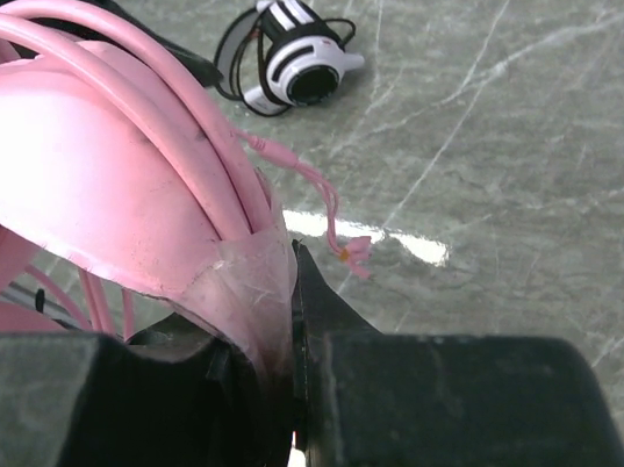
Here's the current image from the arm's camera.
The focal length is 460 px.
<question>The headset at (303, 65) less wide than 3 inches?
A) Yes
B) No</question>
<answer>B</answer>
<question>What is the direct line distance between the headset at (303, 65) and the pink headphones at (90, 152)?
A) 5.3 inches
B) 9.8 inches
C) 18.2 inches</question>
<answer>C</answer>
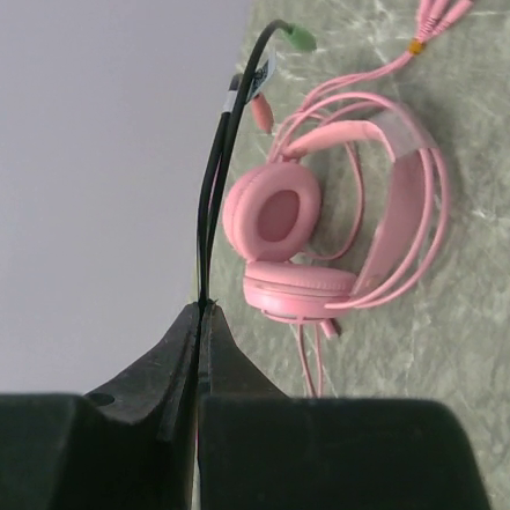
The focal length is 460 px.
<question>The pink ear cup at (288, 290) less wide than 3 inches?
A) No
B) Yes</question>
<answer>B</answer>
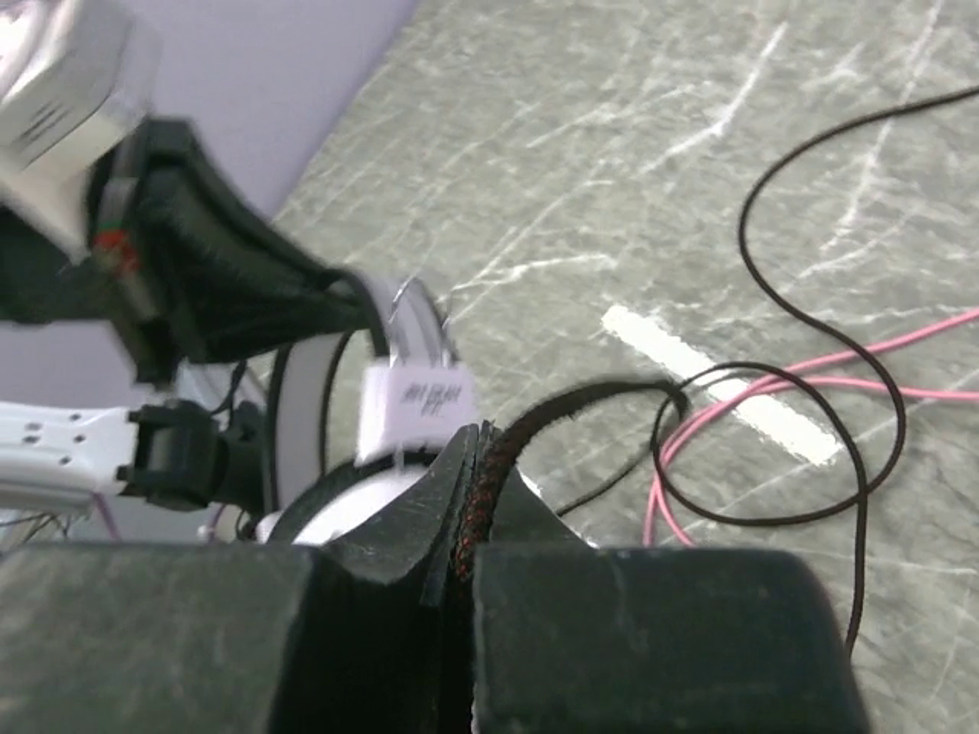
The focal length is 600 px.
<question>The white tag at (416, 405) less wide than 2 inches?
A) Yes
B) No</question>
<answer>A</answer>
